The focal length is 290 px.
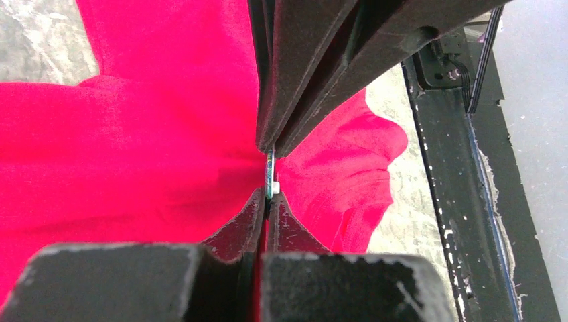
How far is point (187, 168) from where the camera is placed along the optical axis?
7.69 inches

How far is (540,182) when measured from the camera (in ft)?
1.018

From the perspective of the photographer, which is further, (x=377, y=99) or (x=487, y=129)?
(x=487, y=129)

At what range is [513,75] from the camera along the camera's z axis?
1.071 ft

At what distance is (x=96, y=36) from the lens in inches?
7.79

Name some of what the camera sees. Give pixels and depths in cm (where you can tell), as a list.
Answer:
- brooch (269, 171)
- garment (134, 168): 18.2 cm

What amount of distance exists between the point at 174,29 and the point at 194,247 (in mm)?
221

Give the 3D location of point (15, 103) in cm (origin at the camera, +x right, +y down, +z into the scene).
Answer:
(-15.3, -3.4, 16.3)

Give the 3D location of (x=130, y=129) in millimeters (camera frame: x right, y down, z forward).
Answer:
(-102, -22, 193)

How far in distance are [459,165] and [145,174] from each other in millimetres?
280

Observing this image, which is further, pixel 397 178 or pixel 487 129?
pixel 487 129

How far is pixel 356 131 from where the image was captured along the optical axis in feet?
0.775

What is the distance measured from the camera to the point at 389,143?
0.758 feet

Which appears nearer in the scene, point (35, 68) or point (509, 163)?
point (35, 68)

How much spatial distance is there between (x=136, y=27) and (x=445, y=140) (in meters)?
0.286

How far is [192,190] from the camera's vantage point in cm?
19.5

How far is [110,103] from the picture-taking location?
0.191 metres

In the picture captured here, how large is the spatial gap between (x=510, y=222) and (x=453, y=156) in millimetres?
89
